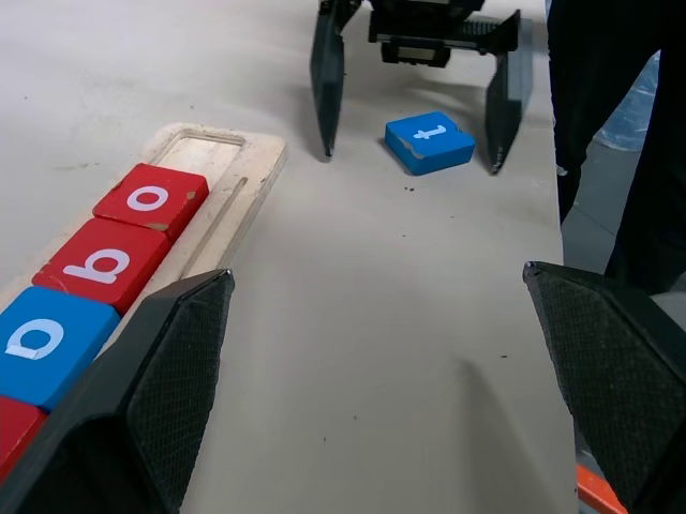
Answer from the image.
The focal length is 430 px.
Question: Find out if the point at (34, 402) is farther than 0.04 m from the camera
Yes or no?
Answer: yes

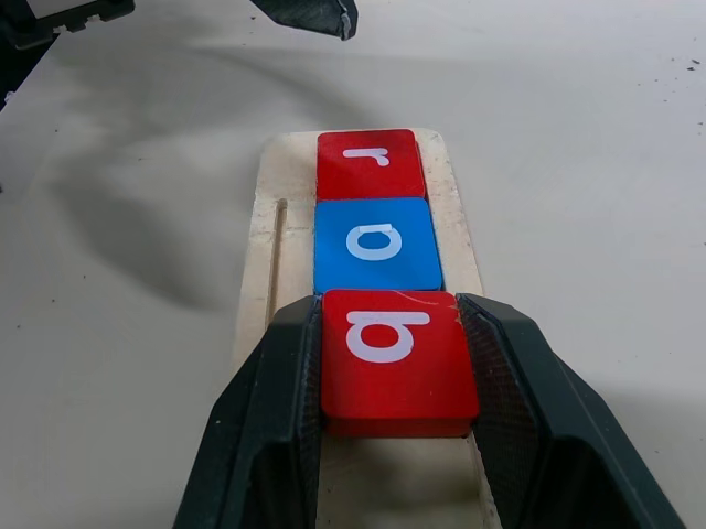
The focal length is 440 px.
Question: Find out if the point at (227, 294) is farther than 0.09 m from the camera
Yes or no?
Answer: yes

